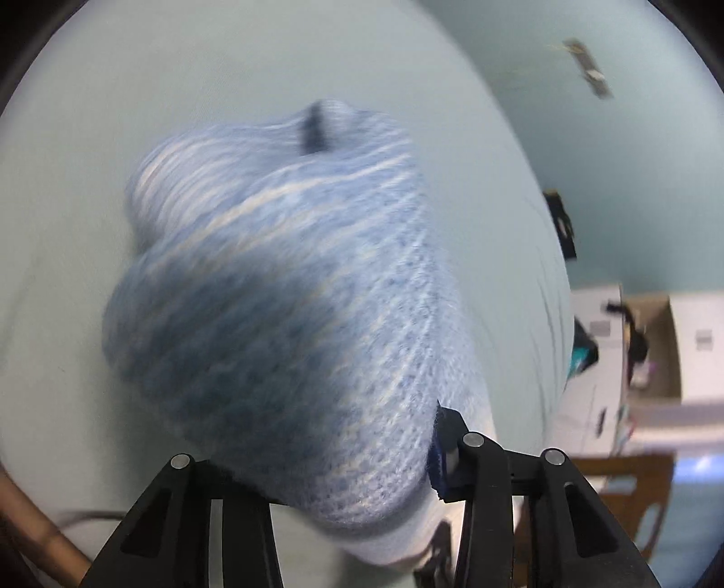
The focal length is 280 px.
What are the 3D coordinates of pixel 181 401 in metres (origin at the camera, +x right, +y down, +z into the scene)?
(-0.049, 0.023, 0.058)

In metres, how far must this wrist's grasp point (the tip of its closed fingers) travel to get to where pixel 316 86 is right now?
0.19

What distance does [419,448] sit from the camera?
0.243 feet

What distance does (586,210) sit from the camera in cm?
115.9

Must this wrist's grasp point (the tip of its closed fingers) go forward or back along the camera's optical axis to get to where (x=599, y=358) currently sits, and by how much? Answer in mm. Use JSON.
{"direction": "forward", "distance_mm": 929}

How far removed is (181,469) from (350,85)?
24.1 cm

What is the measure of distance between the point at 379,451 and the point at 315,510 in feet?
0.09

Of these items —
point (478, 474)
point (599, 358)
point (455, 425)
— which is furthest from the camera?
point (599, 358)

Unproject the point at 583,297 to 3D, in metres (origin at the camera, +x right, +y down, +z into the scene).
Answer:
(1.383, -0.094, 1.411)

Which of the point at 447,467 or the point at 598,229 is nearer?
the point at 447,467

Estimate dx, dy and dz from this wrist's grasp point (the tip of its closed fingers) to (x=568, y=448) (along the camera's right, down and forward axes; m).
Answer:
(0.887, 0.570, 0.765)

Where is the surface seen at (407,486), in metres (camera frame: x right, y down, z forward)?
(0.011, 0.051, 0.071)

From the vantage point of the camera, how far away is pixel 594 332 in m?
1.19

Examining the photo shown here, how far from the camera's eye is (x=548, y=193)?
3.989 ft

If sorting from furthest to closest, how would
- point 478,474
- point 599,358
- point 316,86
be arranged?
point 599,358, point 316,86, point 478,474

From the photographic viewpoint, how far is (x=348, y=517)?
0.07 meters

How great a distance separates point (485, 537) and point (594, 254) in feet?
6.28

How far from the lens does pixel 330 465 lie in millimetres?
61

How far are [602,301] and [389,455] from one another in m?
1.88

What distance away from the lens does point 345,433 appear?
0.206ft

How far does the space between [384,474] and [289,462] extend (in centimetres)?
2.6

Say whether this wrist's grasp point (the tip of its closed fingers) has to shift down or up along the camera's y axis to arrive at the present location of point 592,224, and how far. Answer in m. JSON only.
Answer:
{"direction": "up", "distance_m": 0.551}

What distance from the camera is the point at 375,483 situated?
65 mm

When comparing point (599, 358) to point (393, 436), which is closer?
point (393, 436)

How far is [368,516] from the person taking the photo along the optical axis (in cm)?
6.6

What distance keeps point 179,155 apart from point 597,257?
1957mm
